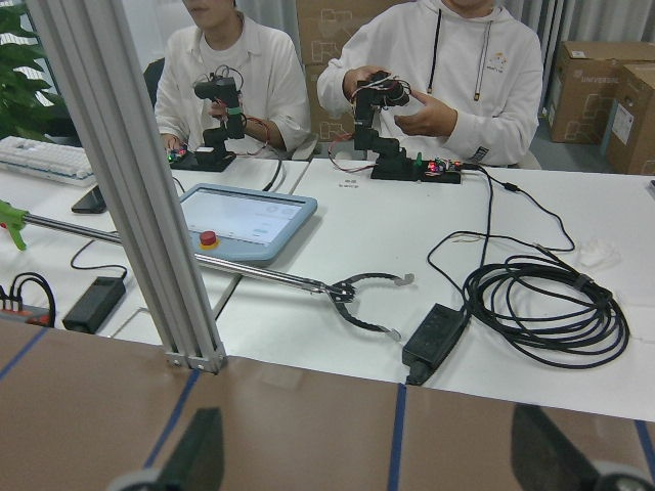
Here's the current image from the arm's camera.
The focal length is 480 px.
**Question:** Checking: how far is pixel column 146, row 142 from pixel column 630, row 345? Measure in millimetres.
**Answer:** My estimate is 656 mm.

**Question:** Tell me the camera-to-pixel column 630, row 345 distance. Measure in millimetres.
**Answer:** Depth: 648 mm.

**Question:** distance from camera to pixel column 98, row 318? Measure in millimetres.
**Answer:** About 740 mm.

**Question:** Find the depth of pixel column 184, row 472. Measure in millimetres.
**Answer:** About 110 mm.

